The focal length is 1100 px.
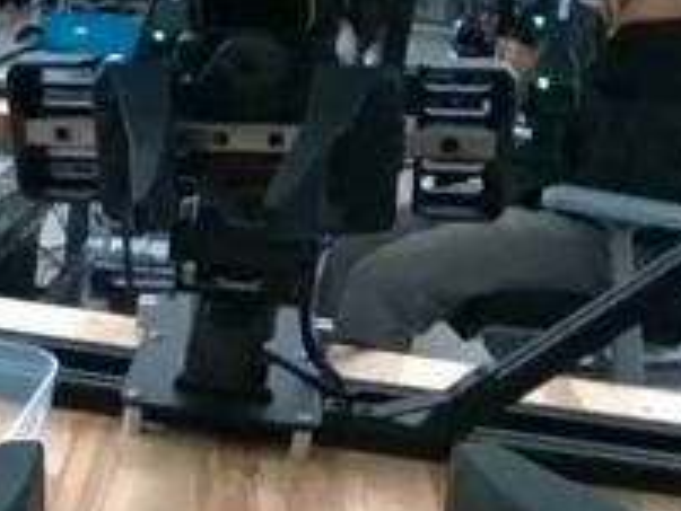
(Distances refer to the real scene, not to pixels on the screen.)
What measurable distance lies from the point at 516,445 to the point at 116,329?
307 mm

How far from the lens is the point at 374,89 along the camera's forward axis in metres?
0.41

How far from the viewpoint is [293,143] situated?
39.7cm

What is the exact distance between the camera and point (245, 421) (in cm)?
70.2

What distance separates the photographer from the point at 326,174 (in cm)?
39.8

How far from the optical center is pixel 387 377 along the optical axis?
0.80m

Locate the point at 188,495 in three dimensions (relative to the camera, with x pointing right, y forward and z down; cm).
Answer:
(-9.0, 63.0, 14.0)

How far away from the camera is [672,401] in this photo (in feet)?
2.86

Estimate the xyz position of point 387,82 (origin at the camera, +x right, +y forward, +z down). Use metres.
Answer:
(0.015, 0.413, -0.063)

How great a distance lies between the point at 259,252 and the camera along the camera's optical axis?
673 mm

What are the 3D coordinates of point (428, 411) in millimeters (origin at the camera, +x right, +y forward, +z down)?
(55, 738, 103)

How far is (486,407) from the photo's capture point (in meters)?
0.74

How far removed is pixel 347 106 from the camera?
0.40 metres

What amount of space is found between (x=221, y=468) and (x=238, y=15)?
333 millimetres
